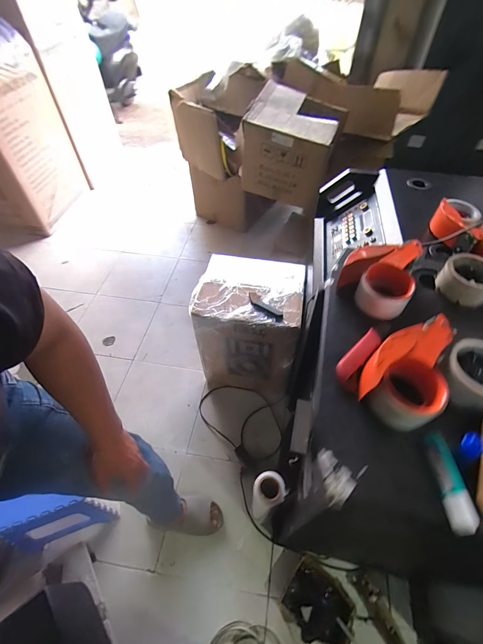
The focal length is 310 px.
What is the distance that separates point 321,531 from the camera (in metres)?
1.07

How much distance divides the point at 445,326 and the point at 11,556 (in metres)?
1.48

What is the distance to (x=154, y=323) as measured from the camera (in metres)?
1.79

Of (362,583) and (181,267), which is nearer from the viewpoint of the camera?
(362,583)

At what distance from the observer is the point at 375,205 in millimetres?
967

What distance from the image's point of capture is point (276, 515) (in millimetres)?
1161

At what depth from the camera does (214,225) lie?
238.3 cm

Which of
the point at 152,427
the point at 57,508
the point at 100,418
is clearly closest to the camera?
the point at 100,418

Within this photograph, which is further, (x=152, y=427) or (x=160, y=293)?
(x=160, y=293)

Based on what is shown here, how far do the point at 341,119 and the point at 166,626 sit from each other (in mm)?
2485

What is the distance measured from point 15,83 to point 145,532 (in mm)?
2320

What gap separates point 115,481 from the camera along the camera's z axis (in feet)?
2.02

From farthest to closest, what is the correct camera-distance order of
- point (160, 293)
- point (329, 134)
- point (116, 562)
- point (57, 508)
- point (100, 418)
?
point (160, 293) → point (329, 134) → point (116, 562) → point (57, 508) → point (100, 418)

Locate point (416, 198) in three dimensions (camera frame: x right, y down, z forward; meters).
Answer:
(0.599, -0.424, 1.032)

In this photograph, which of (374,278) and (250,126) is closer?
(374,278)

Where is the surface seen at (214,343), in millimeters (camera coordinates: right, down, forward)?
(-106, 85, 1211)

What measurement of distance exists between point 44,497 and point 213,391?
0.74 m

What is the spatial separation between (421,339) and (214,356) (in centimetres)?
94.4

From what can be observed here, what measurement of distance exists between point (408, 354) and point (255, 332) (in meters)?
0.71

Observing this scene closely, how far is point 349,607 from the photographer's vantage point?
0.96m

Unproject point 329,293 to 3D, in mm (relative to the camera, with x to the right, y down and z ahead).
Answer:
(171, -56, 591)

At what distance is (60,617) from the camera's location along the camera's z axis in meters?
0.81

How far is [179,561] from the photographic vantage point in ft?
3.69
